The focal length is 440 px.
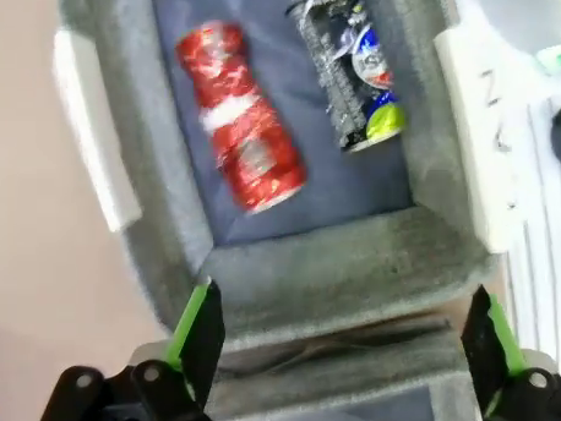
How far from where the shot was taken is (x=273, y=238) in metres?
0.300

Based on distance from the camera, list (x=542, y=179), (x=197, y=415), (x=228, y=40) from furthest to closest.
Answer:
(x=542, y=179)
(x=228, y=40)
(x=197, y=415)

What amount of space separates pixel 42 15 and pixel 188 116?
161 mm

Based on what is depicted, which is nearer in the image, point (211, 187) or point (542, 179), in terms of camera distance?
point (211, 187)

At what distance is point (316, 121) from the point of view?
28.4 centimetres

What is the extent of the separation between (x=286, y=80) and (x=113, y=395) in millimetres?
229

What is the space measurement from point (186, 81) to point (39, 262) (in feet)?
0.605

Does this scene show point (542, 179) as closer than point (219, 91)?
No

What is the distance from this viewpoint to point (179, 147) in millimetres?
285

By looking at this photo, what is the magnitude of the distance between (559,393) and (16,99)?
1.230 feet

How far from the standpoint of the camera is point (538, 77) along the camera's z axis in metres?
0.387

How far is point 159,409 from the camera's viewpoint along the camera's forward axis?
85mm

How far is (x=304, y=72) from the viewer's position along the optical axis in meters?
0.276

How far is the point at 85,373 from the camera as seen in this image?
0.303ft

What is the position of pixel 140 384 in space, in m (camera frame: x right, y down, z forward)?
(-0.032, 0.039, 0.092)

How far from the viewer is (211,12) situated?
0.885ft

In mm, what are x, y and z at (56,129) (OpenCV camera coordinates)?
(-172, -61, 307)

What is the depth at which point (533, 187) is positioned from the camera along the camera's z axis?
18.11 inches

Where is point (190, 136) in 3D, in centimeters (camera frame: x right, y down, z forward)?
(-6.1, -5.0, 29.1)

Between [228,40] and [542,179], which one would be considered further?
[542,179]

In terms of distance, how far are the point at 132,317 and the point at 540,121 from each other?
465 mm

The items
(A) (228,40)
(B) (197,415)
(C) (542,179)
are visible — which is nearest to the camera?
(B) (197,415)

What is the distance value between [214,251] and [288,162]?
81 millimetres
